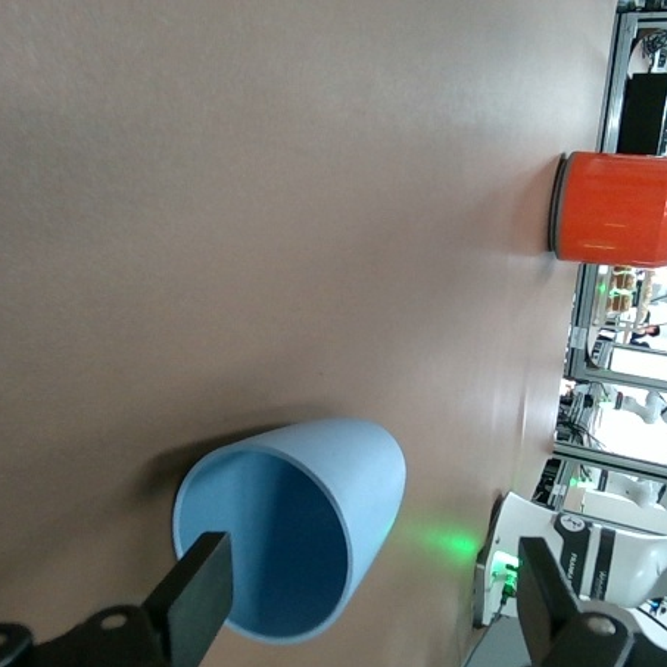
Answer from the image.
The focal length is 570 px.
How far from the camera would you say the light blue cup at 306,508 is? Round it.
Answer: 29 centimeters
